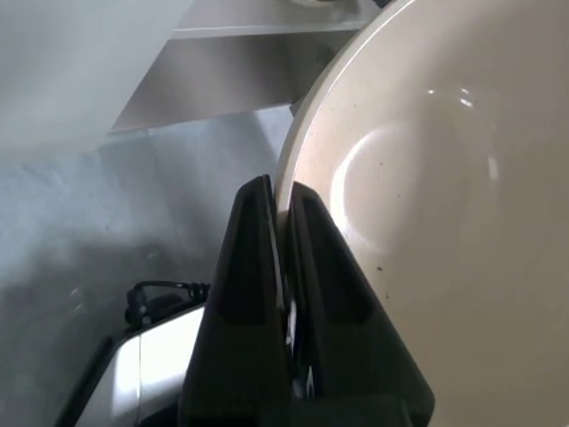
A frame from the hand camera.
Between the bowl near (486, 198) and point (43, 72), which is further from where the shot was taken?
point (43, 72)
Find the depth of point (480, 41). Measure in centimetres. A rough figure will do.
14 centimetres
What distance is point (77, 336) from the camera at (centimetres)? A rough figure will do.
68 centimetres
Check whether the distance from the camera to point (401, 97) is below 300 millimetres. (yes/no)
yes
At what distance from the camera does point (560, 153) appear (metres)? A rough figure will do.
0.16 metres
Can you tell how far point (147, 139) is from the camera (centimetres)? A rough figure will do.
76 centimetres
